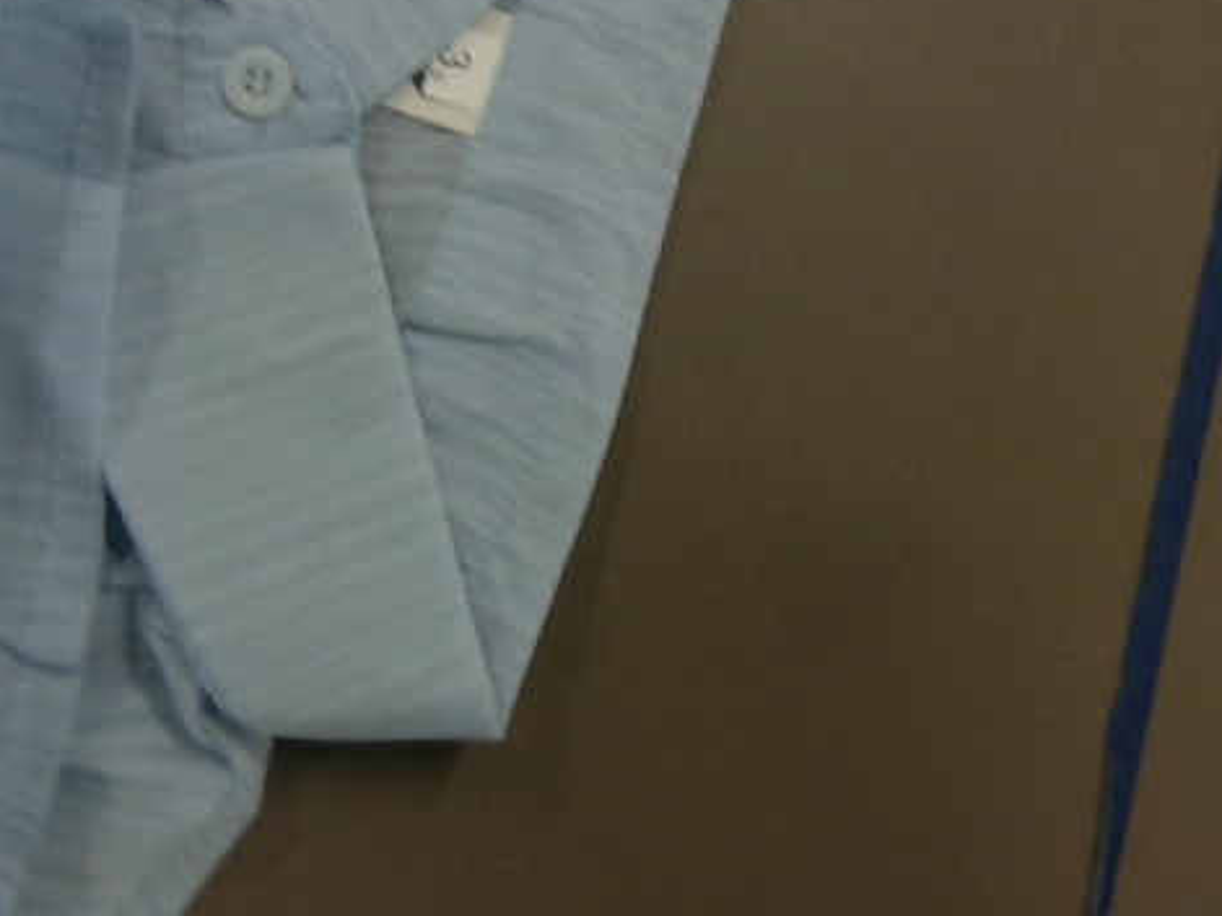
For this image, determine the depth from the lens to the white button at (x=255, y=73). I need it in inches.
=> 8.4in
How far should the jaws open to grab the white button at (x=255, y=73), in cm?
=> 1.2cm
